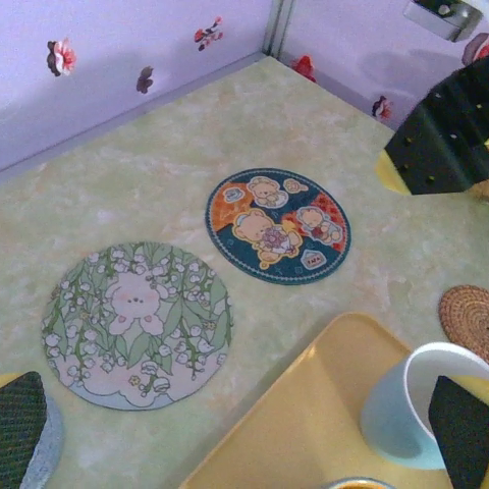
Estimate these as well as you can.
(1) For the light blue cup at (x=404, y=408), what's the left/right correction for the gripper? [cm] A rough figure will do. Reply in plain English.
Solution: Lining my fingers up with the light blue cup at (x=404, y=408) takes a sideways move of 12 centimetres right.
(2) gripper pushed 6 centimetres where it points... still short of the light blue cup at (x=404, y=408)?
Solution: Yes.
